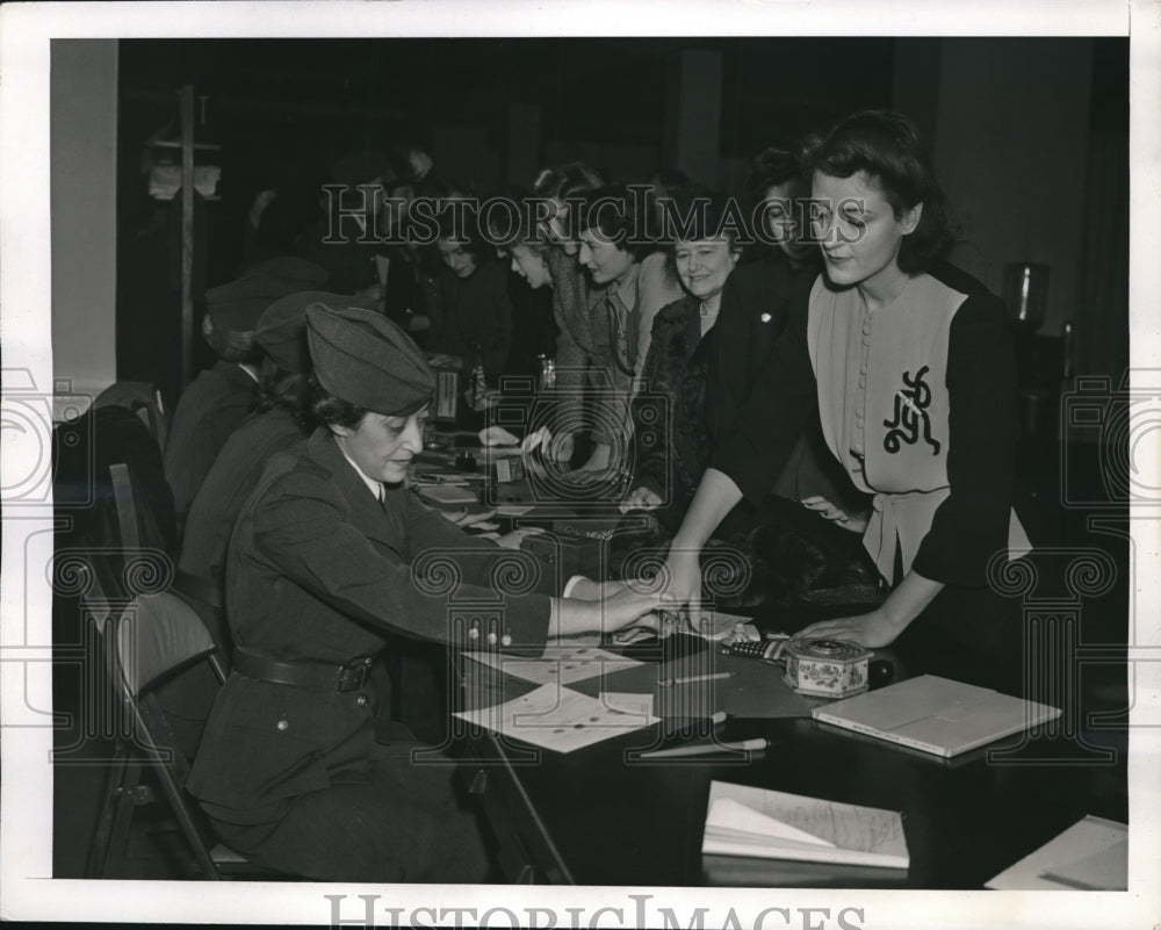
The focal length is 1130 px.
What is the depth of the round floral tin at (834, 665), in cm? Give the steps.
Edges: (784, 667), (869, 671)
Actual size across the line of sight ≈ 14.9 cm
Size in the image = √((869 - 784)² + (671 - 667)²) = 85 px
Depth = focal length × actual size / size in the image = 1130 × 14.9 / 85 = 198.1 cm
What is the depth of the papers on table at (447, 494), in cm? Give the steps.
Edges: (419, 492), (476, 494)
Actual size across the line of sight ≈ 18.3 cm
Size in the image = √((476 - 419)² + (494 - 492)²) = 57 px
Depth = focal length × actual size / size in the image = 1130 × 18.3 / 57 = 362.8 cm
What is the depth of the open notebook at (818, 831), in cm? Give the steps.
Edges: (706, 818), (906, 840)
Actual size across the line of sight ≈ 26.7 cm
Size in the image = √((906 - 706)² + (840 - 818)²) = 201 px
Depth = focal length × actual size / size in the image = 1130 × 26.7 / 201 = 150.1 cm
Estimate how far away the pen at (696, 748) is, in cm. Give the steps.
Edges: (638, 757), (768, 744)
Actual size across the line of sight ≈ 20.3 cm
Size in the image = √((768 - 638)² + (757 - 744)²) = 131 px
Depth = focal length × actual size / size in the image = 1130 × 20.3 / 131 = 175.1 cm
